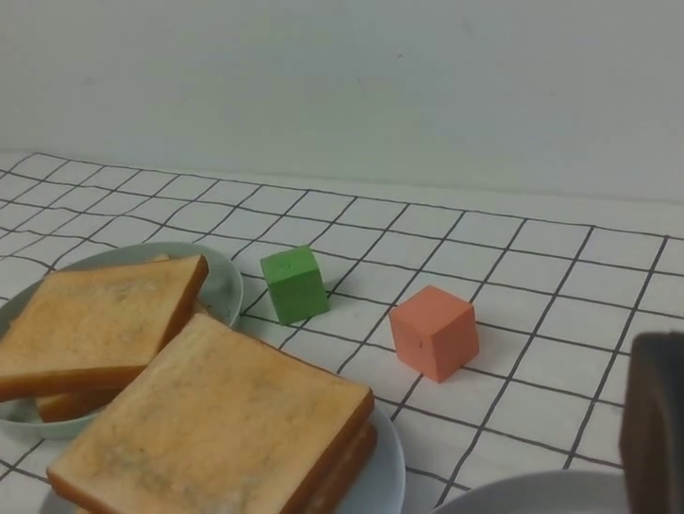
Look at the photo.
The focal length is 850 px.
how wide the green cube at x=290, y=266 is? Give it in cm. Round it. Around 3 cm across.
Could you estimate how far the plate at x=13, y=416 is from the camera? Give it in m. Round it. Its depth is about 0.52 m.
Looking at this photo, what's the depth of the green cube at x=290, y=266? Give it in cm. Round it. It's roughly 56 cm from the lens.
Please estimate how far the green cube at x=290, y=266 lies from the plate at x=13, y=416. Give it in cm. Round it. Just about 19 cm.
